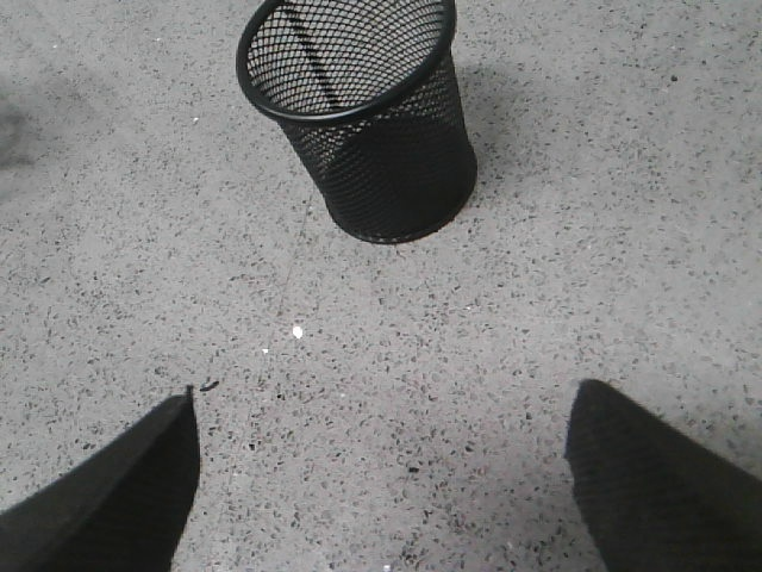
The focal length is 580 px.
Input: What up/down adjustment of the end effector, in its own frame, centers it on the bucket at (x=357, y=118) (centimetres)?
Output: Move 5.0 centimetres up.
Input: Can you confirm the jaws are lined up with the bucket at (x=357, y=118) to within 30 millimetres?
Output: No
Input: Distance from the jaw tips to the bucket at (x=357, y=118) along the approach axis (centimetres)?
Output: About 11.5 centimetres along the axis.
